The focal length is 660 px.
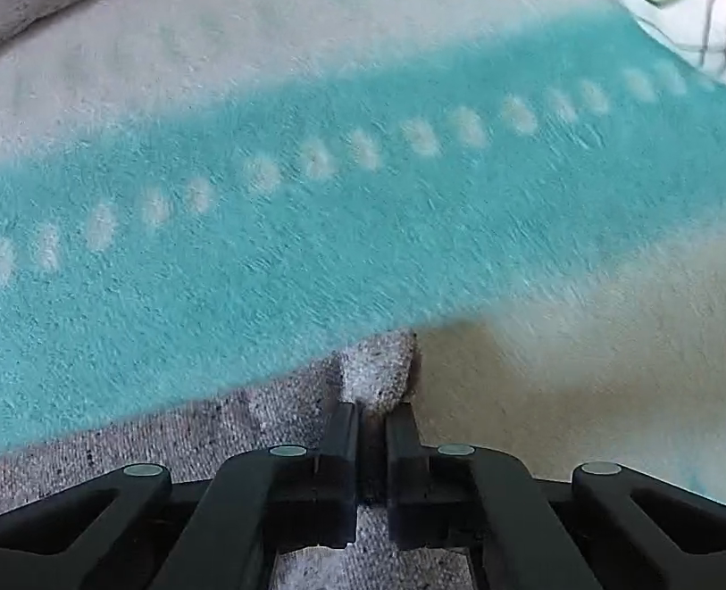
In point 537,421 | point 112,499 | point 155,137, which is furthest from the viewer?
point 155,137

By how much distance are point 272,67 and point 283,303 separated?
0.301ft

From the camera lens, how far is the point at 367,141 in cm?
20.6

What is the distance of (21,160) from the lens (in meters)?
0.20

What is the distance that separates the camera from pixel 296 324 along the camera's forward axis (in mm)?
178

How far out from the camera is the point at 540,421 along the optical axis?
166mm

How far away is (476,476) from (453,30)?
7.35 inches

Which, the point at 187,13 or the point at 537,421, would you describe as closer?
the point at 537,421

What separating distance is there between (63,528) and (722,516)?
0.09 meters

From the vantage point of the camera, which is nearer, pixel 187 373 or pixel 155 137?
pixel 187 373

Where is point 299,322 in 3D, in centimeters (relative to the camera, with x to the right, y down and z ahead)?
(-1.7, 0.7, 17.8)

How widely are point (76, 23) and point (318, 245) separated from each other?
14.7 cm

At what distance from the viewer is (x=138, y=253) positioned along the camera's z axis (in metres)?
0.19

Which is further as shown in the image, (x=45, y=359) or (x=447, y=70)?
(x=447, y=70)

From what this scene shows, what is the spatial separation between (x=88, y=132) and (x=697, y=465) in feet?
0.71

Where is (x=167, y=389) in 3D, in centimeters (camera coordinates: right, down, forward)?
(-5.2, 2.5, 16.9)

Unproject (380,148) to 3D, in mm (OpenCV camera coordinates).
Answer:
(6, -46, 205)

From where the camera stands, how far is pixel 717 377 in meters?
0.17

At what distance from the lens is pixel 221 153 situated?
0.20 m

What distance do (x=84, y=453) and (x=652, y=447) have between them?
0.15 meters

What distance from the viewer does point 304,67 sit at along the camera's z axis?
0.22 metres

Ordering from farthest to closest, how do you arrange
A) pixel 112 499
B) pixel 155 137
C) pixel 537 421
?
1. pixel 155 137
2. pixel 537 421
3. pixel 112 499

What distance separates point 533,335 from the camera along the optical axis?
177 mm
